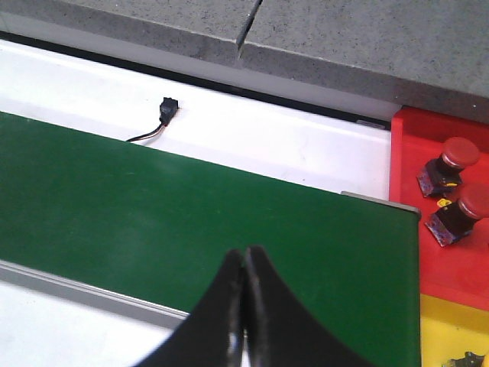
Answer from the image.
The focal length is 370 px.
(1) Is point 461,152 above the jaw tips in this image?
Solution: yes
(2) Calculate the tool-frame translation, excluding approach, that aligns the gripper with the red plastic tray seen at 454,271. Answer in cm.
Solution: right: 21.8 cm, then down: 16.1 cm
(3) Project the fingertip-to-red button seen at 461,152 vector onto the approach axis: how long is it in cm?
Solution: 27.5 cm
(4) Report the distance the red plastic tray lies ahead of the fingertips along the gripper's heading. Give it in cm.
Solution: 23.0 cm
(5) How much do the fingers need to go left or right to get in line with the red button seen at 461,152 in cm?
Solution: right: 22.6 cm
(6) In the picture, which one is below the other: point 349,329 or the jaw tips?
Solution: point 349,329
